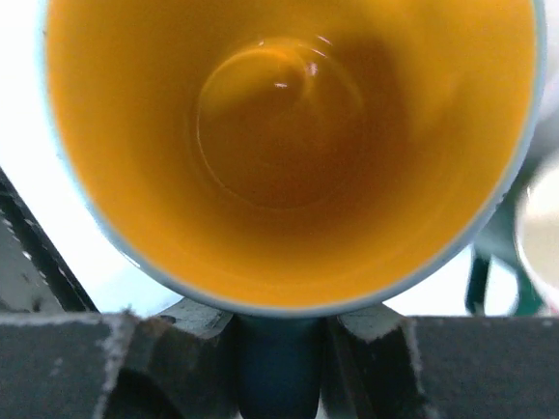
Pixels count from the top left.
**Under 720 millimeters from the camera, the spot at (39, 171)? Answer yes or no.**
Yes

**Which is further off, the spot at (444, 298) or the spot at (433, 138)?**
Farther: the spot at (444, 298)

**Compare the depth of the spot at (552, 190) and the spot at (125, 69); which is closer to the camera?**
It looks like the spot at (125, 69) is nearer.

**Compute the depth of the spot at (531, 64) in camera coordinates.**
Its depth is about 64 millimeters.

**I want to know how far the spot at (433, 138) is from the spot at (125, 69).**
My estimate is 75 millimeters.

